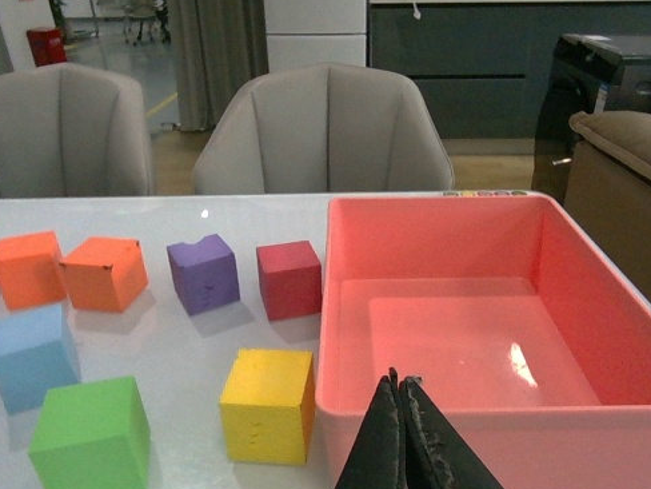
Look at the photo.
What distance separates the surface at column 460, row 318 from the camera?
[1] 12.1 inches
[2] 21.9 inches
2
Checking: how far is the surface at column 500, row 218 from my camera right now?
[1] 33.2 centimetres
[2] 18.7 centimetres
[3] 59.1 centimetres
3
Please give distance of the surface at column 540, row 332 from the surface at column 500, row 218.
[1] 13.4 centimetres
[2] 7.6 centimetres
1
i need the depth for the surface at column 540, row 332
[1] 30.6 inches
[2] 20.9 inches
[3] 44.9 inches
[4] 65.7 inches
2
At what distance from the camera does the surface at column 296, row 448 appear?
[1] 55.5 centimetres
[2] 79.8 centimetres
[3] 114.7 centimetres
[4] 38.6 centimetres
4
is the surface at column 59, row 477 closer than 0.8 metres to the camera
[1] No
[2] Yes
2
